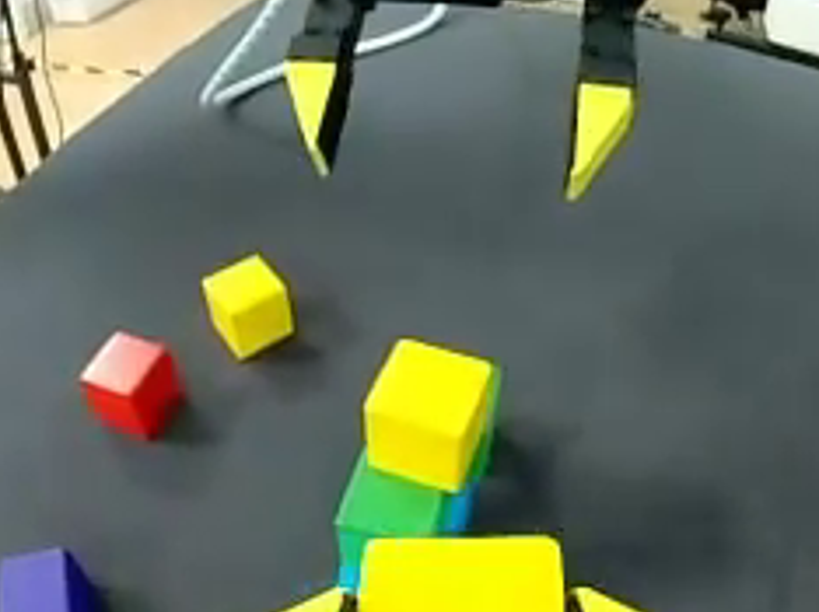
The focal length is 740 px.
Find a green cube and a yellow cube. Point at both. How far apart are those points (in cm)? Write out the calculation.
Green cube: pixel (383, 505), depth: about 22.0 cm
Yellow cube: pixel (432, 400), depth: about 21.3 cm
Gap in the image plane: about 3.7 cm
Depth gap = 22.0 - 21.3 = 0.7 cm
Total distance = sqrt(gap in the image plane^2 + depth gap^2) = sqrt(3.7^2 + 0.7^2) = 3.8 cm
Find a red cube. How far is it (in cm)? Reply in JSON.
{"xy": [134, 389], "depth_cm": 28.1}
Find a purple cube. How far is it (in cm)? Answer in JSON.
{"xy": [50, 603], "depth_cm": 21.0}
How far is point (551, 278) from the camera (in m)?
0.387
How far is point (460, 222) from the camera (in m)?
0.417
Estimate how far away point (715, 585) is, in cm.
26.6
